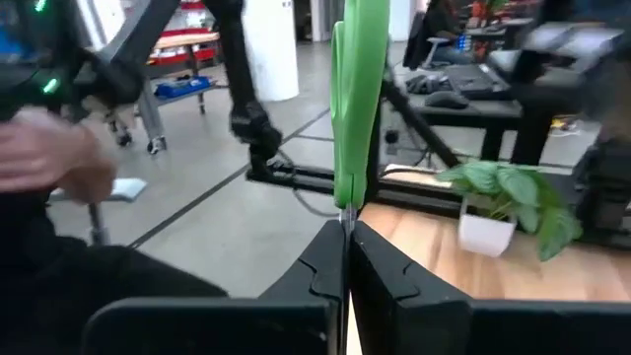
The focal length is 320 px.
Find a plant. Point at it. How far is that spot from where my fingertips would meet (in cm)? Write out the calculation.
Where the fingertips would meet: pixel (347, 232), depth: about 10.9 cm
Plant: pixel (507, 188), depth: about 39.5 cm
Forward = object depth - fingertip depth = 39.5 - 10.9 = 28.6 cm
Right of the fingertips: about 22.6 cm
Down from the fingertips: about -0.5 cm
Total distance = sqrt(forward^2 + right^2 + down^2) = sqrt(28.6^2 + 22.6^2 + (-0.5)^2) = 36.5 cm
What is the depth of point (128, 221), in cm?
227.9
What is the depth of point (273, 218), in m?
2.214
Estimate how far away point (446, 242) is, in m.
0.509
